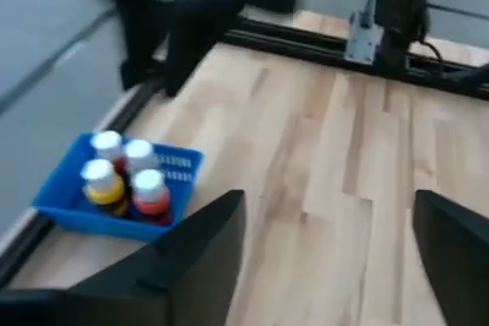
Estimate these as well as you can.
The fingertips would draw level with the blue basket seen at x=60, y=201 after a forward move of 30 cm.
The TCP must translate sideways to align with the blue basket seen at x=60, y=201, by 28 cm left.
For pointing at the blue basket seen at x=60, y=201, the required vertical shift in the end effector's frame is down.
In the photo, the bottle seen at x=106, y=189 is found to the left of the gripper.
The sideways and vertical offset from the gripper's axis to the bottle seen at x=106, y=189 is 20 cm left and 13 cm down.
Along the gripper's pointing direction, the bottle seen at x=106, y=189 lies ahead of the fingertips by 26 cm.
